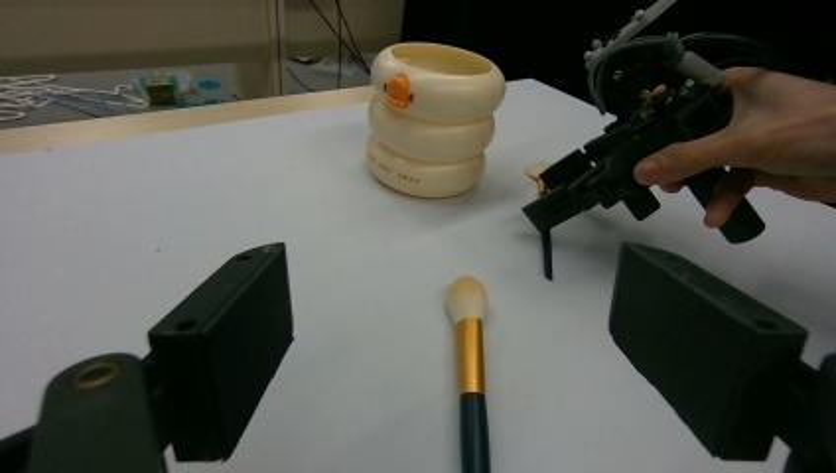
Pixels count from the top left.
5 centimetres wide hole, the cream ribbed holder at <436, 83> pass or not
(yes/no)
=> no
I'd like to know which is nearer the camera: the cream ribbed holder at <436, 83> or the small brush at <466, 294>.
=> the small brush
